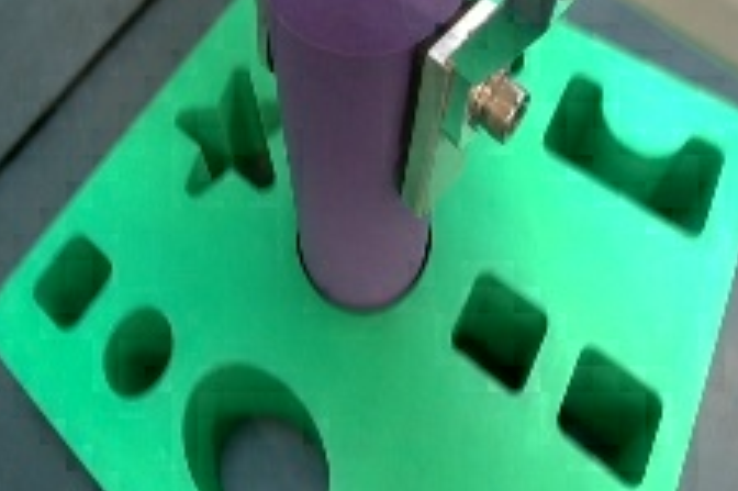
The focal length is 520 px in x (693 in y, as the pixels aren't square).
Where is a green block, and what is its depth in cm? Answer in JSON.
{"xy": [525, 416], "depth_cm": 16.9}
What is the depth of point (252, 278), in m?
0.200
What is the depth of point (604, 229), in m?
0.194
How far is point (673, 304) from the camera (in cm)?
18.0
